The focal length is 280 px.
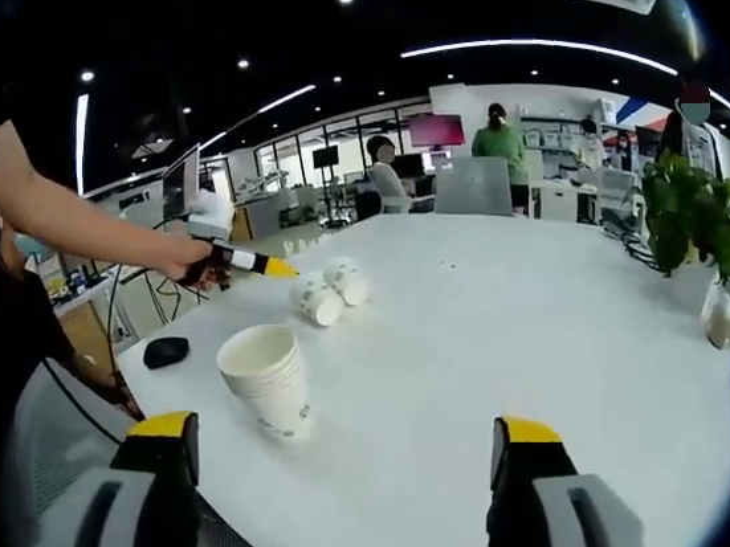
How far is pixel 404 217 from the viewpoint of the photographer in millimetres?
1199

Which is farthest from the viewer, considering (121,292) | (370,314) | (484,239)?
(121,292)

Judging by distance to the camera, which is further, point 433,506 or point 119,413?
point 119,413

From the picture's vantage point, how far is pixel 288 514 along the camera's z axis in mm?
158

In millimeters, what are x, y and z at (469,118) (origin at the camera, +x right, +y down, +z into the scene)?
(1889, -2740, 4147)

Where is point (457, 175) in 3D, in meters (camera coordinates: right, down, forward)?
(0.552, -0.578, 1.514)

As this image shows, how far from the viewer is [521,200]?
2.158 metres

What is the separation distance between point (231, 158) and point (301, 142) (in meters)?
1.493

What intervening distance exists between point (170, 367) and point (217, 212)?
10.67 inches

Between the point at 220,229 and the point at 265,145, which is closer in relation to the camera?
the point at 220,229

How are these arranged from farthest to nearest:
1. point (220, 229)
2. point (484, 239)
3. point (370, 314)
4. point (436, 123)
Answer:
point (436, 123) → point (484, 239) → point (370, 314) → point (220, 229)

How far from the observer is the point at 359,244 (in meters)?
0.881

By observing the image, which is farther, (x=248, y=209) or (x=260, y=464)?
(x=248, y=209)

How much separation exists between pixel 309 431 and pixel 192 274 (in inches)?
11.42

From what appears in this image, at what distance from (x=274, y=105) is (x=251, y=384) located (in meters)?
4.787

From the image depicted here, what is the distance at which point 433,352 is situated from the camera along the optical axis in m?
0.344

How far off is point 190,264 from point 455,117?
3.119m

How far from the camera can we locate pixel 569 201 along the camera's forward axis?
6.921ft

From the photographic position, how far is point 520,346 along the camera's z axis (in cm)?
32.2

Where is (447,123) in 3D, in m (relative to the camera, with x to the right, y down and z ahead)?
(0.926, -1.645, 2.666)

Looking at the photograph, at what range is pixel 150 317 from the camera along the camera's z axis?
4.728 feet

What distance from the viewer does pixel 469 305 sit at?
441 millimetres

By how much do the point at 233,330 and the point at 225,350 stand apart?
27.0 centimetres
